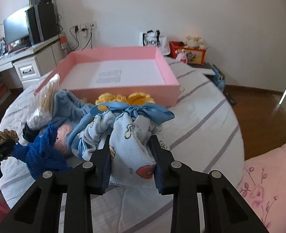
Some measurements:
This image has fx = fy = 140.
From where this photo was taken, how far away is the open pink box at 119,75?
That's 0.333 meters.
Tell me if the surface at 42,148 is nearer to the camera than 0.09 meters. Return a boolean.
false
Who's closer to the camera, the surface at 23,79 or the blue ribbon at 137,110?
The blue ribbon at 137,110 is closer.
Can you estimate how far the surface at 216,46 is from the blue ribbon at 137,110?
roughly 1.636 meters
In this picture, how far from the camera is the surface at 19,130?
The depth is 0.190 meters.
